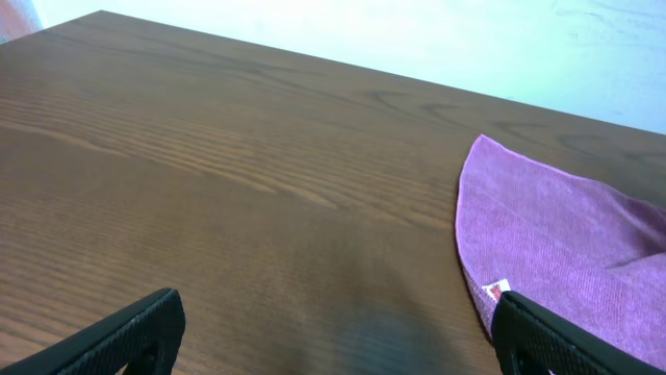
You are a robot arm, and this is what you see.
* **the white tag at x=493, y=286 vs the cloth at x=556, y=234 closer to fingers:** the white tag
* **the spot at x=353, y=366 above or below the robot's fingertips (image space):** below
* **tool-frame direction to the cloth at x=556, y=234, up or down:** down
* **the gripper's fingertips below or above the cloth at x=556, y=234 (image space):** below
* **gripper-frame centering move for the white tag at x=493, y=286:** right: 0.132 m, down: 0.125 m
